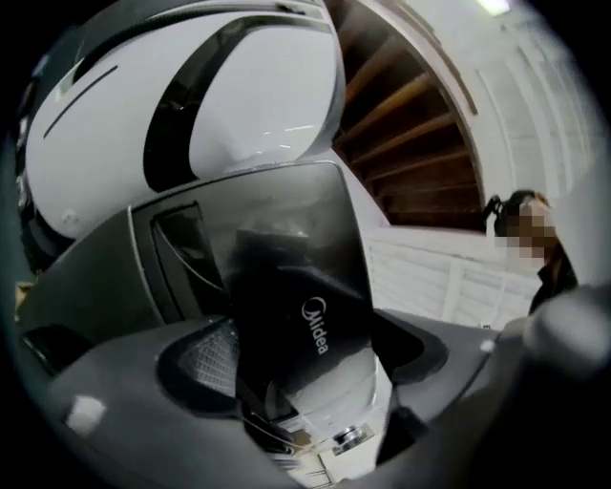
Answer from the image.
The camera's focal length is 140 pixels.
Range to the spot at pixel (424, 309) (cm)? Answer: 174.1 centimeters
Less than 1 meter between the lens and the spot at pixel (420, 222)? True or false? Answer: False
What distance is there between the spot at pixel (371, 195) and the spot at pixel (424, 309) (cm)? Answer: 191.1 centimeters
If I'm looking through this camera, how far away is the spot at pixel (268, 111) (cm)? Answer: 20.4 centimeters
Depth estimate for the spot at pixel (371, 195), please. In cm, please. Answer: 170.5 centimeters
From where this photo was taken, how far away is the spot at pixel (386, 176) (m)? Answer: 1.441 meters
